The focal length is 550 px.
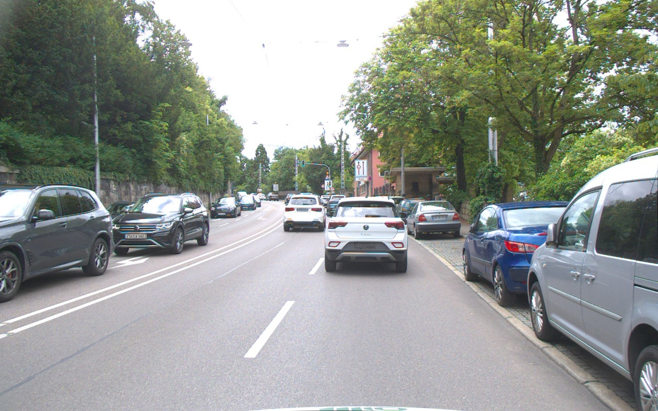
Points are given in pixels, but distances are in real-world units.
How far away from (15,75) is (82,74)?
5.42 meters

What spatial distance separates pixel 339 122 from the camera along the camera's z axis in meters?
32.5

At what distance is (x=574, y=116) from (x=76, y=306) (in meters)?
17.1

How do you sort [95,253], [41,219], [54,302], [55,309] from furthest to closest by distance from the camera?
1. [95,253]
2. [41,219]
3. [54,302]
4. [55,309]

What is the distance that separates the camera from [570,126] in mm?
21596

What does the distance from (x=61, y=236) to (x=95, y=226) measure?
1.18 meters

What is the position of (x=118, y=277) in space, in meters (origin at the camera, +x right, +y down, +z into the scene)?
(-4.31, 1.42, 11.01)

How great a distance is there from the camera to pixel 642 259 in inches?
149

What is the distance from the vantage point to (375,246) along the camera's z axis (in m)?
10.7

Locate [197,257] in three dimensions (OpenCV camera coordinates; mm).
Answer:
(-3601, 1392, 14514)

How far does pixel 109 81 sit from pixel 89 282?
17580 millimetres

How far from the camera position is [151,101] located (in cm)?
3109

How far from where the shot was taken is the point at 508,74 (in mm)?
20397

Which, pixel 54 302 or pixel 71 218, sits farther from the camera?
pixel 71 218

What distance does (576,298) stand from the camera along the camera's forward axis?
5.01 m

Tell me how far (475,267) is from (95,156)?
782 inches

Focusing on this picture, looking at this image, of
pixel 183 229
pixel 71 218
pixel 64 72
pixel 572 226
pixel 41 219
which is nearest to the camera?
pixel 572 226

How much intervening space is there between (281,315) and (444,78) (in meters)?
11.8

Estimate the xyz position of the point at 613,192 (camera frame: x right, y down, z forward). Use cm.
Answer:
(225, -7, 446)

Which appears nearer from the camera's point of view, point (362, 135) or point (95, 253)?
point (95, 253)

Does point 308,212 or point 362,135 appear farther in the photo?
point 362,135

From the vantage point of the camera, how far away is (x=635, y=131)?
8555mm

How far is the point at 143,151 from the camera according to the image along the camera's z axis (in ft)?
101
